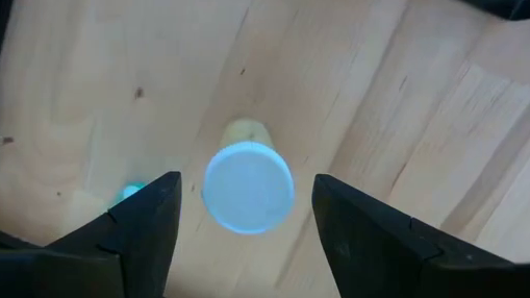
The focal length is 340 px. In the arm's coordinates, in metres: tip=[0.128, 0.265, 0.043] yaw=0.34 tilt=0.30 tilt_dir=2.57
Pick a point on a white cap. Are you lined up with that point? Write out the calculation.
White cap: at (249, 184)
Spot straight below the gripper: (249, 189)
Error right in the image: about 0.002 m
Error up in the image: about 0.008 m
Image right, in the arm's axes = (cos(yaw), sin(yaw)) = (cos(0.34), sin(0.34)) = (0.943, 0.333)
Image up, in the arm's axes = (-sin(yaw), cos(yaw)) = (-0.333, 0.943)
Move = error right * image right + error up * image up = 0.002 * (0.943, 0.333) + 0.008 * (-0.333, 0.943) = (-0.001, 0.008) m
Goal = tip + move = (0.128, 0.265) + (-0.001, 0.008) = (0.127, 0.273) m
Length of the move = sqrt((-0.001)^2 + 0.008^2) = 0.008 m
Lined up (within 0.02 m)? 0.008 < 0.02, so yes
